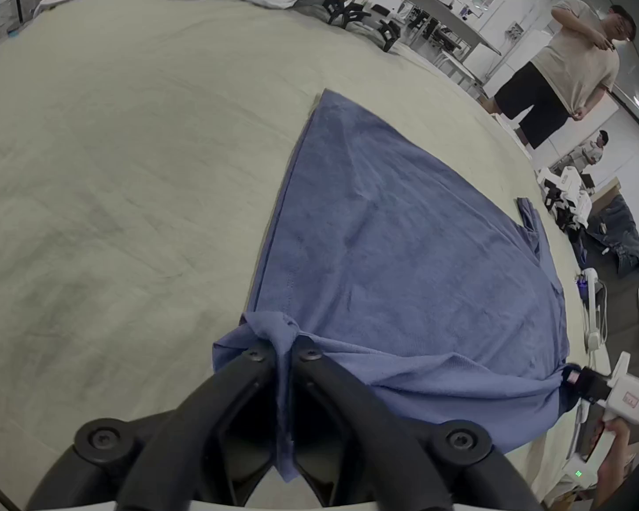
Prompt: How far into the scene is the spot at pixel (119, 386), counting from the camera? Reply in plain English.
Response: The spot at pixel (119, 386) sits about 0.090 metres away.

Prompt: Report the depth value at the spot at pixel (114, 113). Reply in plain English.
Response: About 0.133 metres from the camera.

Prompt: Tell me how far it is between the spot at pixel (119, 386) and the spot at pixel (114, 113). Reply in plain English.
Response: They're about 0.203 metres apart.

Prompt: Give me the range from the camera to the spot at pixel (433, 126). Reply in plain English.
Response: Looks like 0.355 metres.

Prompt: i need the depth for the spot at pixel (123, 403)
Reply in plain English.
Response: Roughly 0.088 metres from the viewpoint.

